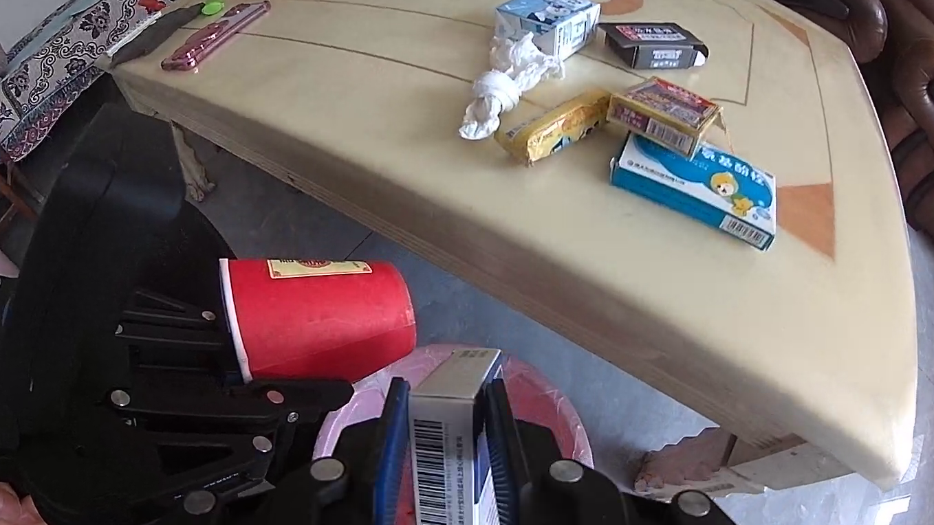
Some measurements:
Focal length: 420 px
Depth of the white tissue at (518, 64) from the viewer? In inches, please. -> 11.6 in
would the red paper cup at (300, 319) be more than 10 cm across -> No
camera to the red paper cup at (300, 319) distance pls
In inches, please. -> 6.8 in
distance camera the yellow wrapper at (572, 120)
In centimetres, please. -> 24.9 cm
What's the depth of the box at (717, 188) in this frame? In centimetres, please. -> 21.7 cm
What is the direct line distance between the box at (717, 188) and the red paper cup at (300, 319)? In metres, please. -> 0.245 m
